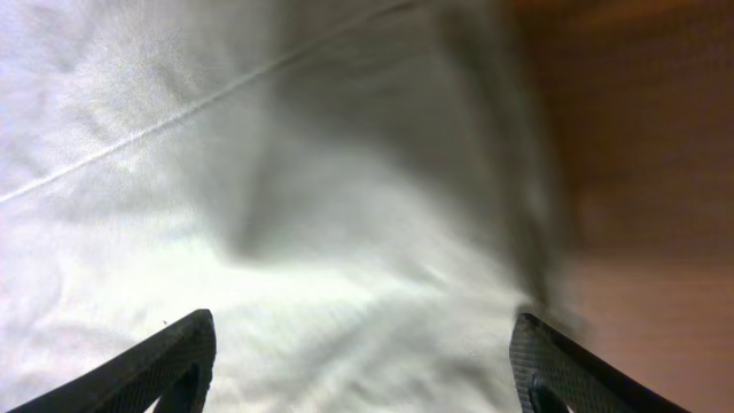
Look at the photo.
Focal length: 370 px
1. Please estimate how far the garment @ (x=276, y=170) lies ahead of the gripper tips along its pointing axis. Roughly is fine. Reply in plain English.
4 cm along the approach axis.
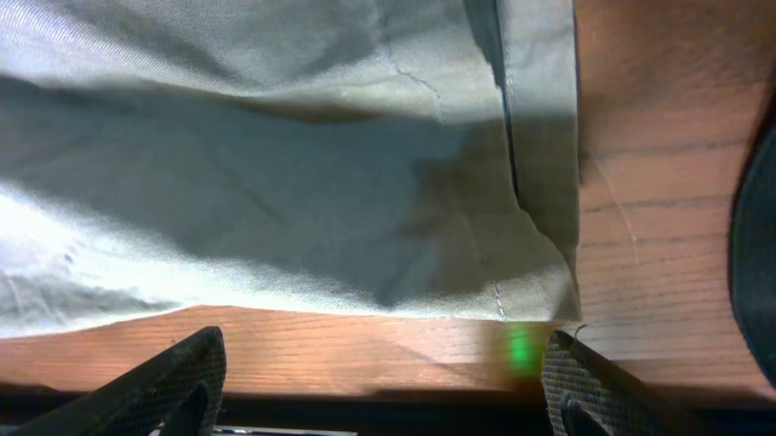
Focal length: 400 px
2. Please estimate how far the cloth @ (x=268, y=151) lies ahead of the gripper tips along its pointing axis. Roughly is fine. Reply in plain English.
6 cm along the approach axis.
